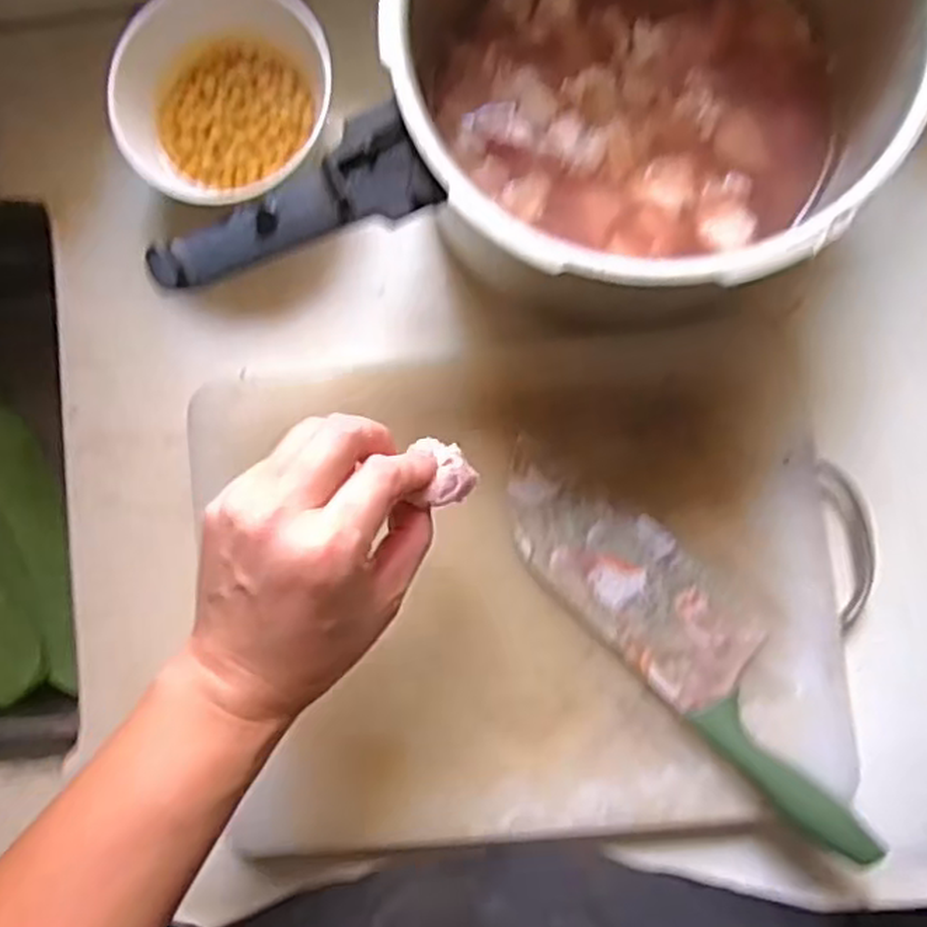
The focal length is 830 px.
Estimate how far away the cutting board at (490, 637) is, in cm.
47.6
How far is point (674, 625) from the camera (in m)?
0.448
